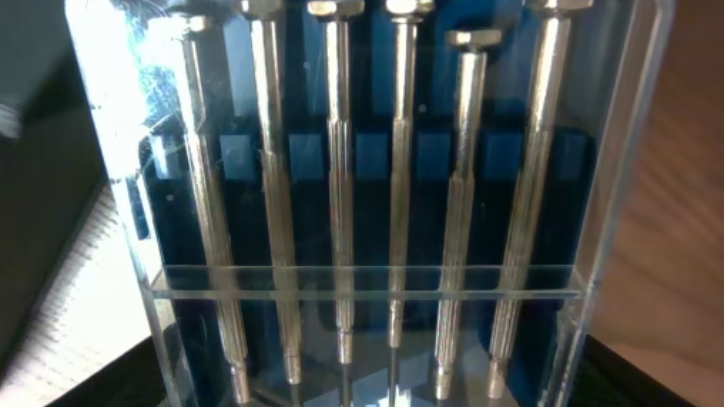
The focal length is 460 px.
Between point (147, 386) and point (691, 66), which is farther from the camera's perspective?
point (691, 66)

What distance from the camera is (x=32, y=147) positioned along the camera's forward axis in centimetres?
10.5

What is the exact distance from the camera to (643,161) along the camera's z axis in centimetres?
18.3

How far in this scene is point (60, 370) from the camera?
0.21 meters

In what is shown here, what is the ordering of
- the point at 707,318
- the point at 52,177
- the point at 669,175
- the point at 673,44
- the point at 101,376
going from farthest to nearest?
1. the point at 707,318
2. the point at 669,175
3. the point at 673,44
4. the point at 52,177
5. the point at 101,376

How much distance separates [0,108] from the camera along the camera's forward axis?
8.7 centimetres

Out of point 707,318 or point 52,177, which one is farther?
point 707,318

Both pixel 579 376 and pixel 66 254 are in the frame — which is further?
pixel 66 254

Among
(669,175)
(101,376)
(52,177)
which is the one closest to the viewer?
(101,376)

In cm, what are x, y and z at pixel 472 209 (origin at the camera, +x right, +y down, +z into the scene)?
(1.7, 0.1, 7.3)

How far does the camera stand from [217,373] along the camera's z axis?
84mm

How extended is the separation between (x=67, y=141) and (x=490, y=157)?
111 mm

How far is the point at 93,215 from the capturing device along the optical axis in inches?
7.14

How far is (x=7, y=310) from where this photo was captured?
167 millimetres

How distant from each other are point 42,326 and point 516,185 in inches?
8.48

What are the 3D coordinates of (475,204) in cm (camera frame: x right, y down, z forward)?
(1.8, 0.0, 7.2)

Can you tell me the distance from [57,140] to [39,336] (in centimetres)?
13.2

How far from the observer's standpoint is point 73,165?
138mm

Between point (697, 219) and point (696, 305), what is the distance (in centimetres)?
4.5

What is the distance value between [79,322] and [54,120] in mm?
130

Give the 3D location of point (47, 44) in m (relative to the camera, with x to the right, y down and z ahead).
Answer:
(-0.062, -0.031, 0.089)

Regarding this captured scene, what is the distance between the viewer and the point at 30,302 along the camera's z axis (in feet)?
0.62

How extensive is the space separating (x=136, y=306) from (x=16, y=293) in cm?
4.4
